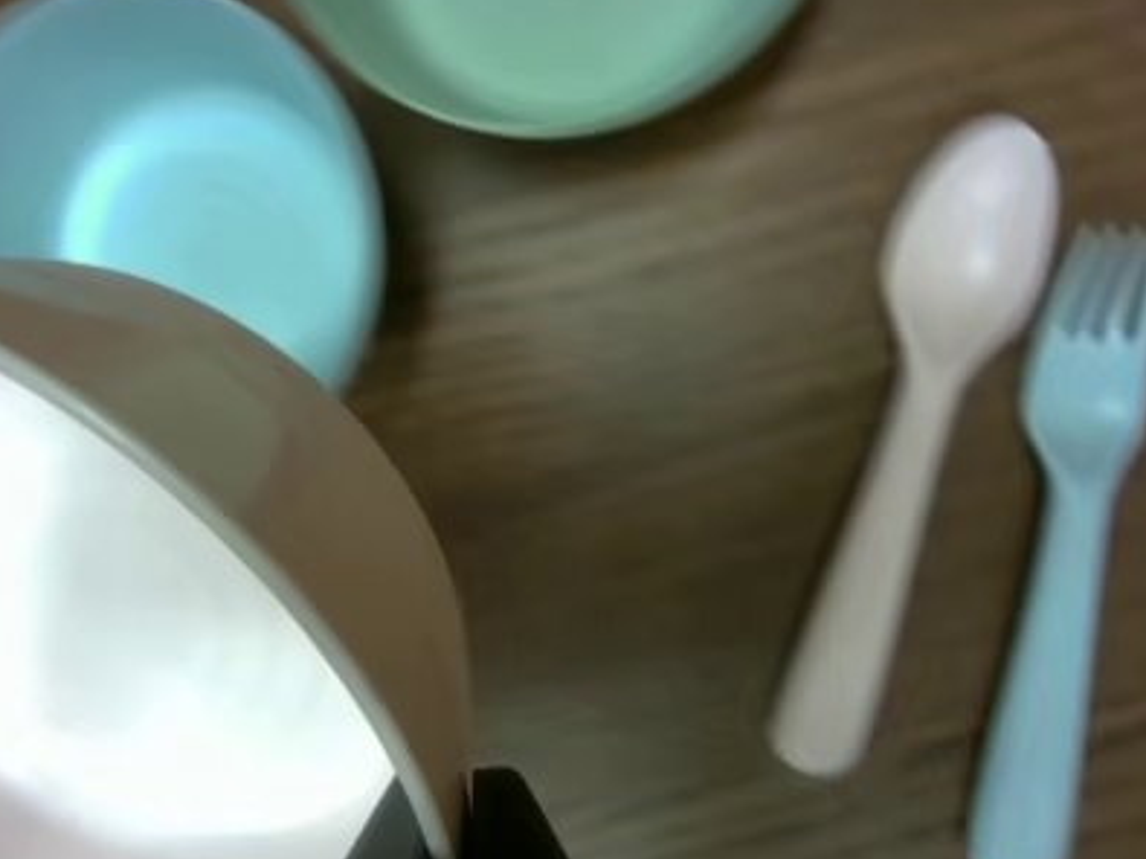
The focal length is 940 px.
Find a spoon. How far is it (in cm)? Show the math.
Pixel: (967, 253)
Edge pixels: (796, 766), (1011, 119)
Span in pixels = √((1011 - 796)² + (766 - 119)²) = 682 px
Real span ≈ 15.9 cm
Distance = focal length · real span / span in pixels = 940 · 15.9 / 682 = 21.9 cm
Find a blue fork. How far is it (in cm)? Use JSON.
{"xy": [1089, 381], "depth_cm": 21.2}
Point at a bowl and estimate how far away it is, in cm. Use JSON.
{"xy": [137, 146], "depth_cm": 25.9}
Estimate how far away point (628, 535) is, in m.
0.247
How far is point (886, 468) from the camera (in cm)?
22.4
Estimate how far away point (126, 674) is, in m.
0.142
